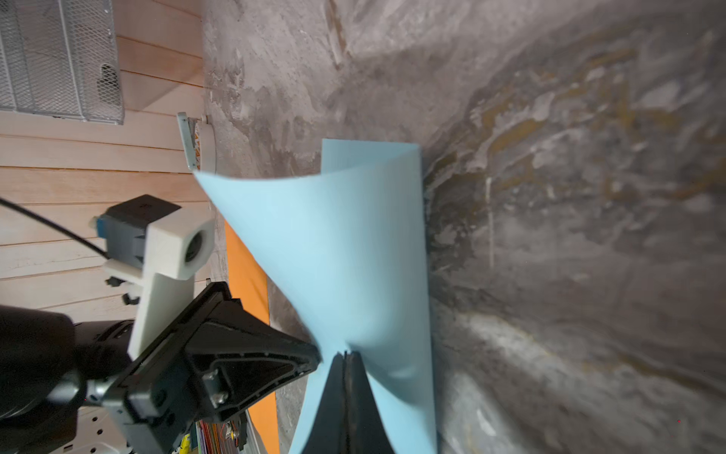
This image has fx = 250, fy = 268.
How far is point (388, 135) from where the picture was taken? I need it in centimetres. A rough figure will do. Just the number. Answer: 11
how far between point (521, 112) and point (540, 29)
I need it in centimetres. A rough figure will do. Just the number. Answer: 2
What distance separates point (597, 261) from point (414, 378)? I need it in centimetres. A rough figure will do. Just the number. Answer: 7
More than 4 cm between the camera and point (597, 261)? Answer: Yes
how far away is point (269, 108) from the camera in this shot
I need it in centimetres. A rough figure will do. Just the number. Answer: 23
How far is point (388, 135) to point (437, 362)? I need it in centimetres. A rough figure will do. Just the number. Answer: 9
